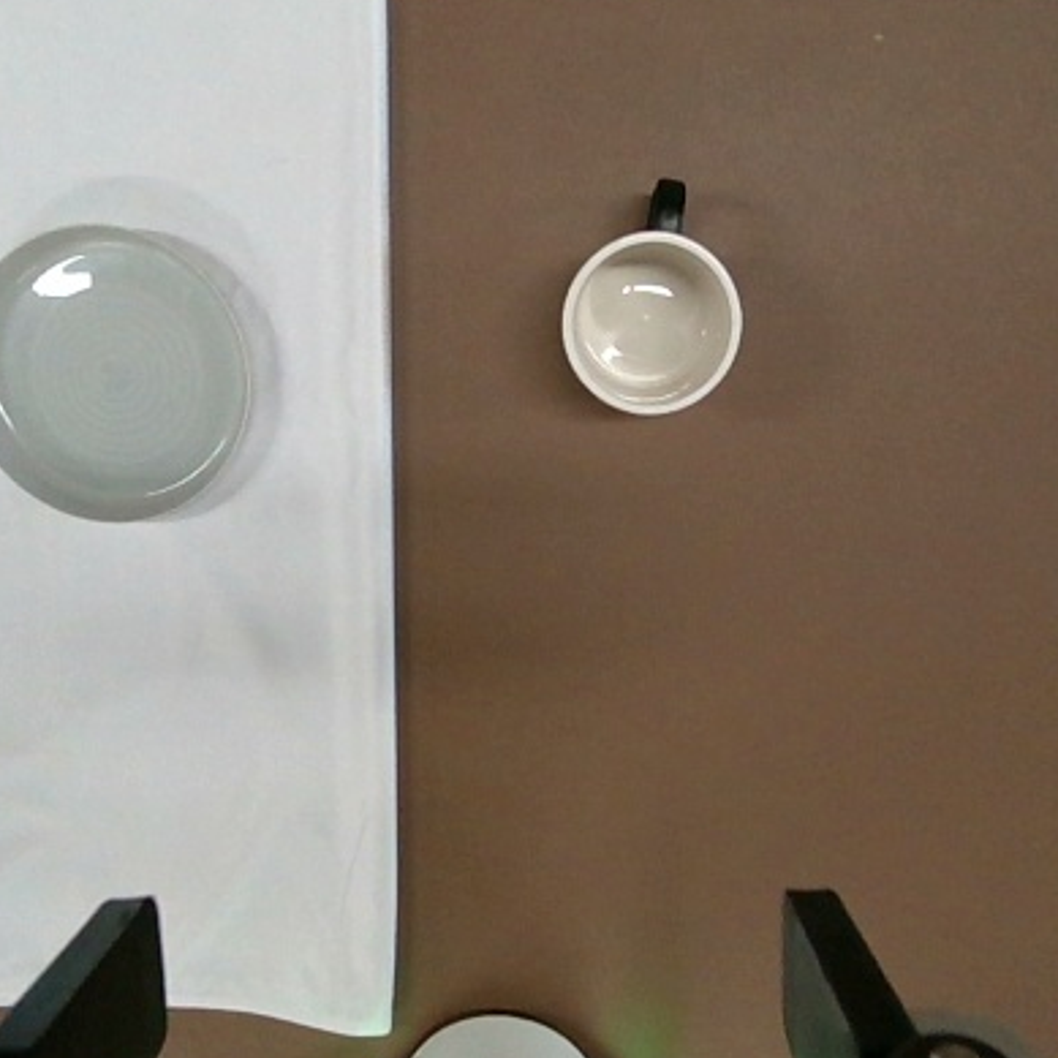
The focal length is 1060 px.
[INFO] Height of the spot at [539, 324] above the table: 0 millimeters
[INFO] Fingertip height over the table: 511 millimeters
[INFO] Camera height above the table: 659 millimeters
